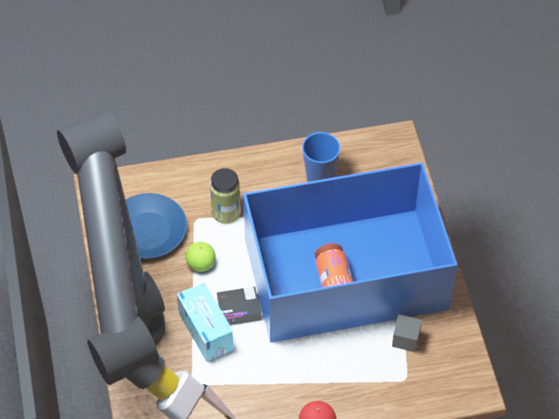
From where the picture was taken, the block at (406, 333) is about 3.16 m away.
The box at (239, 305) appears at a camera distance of 3.22 m.
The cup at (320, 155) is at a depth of 3.42 m.
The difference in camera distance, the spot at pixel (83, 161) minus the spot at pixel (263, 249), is -0.52 m.
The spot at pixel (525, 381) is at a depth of 3.84 m.
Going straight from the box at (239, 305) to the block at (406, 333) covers 0.35 m.
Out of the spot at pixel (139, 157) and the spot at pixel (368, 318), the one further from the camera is the spot at pixel (139, 157).
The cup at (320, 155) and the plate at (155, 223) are 0.39 m apart.
